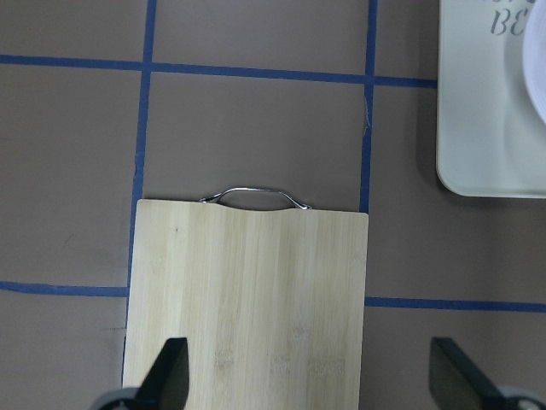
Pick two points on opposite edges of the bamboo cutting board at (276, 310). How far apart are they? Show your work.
Physical size ≈ 24.0 cm
Opposite edges: (130, 302), (362, 316)
Size in pixels = √((362 - 130)² + (316 - 302)²) = 232 px
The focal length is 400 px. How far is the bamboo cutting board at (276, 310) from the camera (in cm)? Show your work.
Distance = focal length · physical size / size in pixels = 400 · 24.0 / 232 = 41.4 cm
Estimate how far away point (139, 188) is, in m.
0.423
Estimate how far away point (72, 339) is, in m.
0.416
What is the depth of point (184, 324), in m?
0.406
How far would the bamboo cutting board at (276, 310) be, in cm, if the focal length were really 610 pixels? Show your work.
Distance = focal length · physical size / size in pixels = 610 · 24.0 / 232 = 63.1 cm
